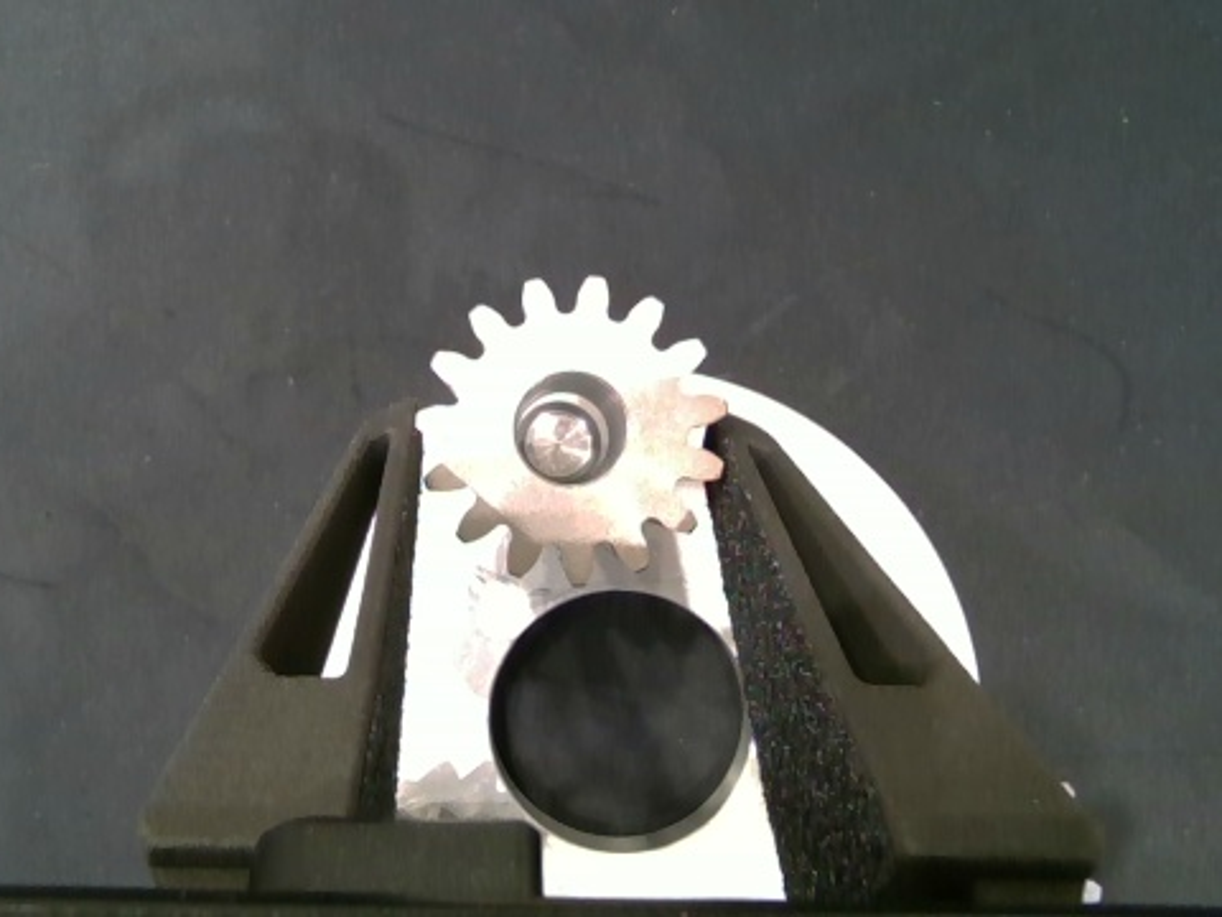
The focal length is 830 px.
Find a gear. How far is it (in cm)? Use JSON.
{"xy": [563, 441], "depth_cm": 11.1}
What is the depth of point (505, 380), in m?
0.11
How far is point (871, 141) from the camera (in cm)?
17.0
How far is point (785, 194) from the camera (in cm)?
17.0
